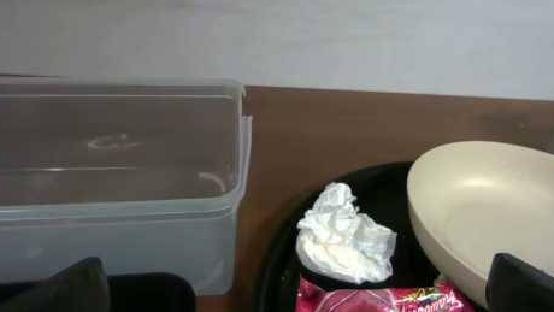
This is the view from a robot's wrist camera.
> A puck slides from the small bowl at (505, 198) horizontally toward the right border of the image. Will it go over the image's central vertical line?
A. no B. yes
A. no
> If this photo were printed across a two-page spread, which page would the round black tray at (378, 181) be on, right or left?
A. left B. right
B. right
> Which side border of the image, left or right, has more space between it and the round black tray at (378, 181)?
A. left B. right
A. left
